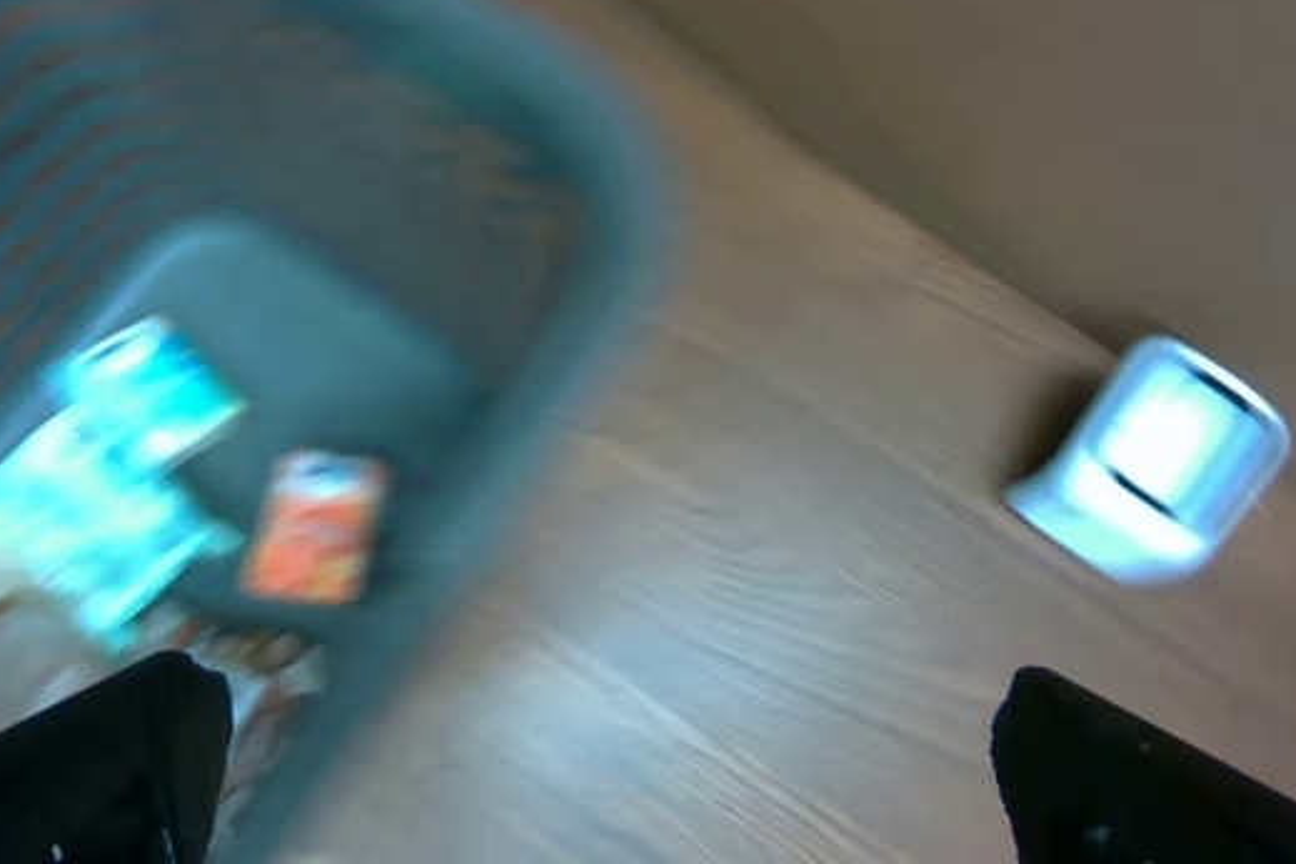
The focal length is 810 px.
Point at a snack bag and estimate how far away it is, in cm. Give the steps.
Pixel: (318, 518)
Edge pixels: (298, 600), (332, 456)
Apparent size = √((332 - 298)² + (600 - 456)²) = 148 px
Actual size ≈ 7.5 cm
Depth = focal length × actual size / apparent size = 810 × 7.5 / 148 = 41.0 cm
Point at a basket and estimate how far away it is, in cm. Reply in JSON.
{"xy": [280, 153], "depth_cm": 38.0}
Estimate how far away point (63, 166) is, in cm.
37.8
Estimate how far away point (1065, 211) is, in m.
0.52
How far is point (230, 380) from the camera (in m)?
0.46
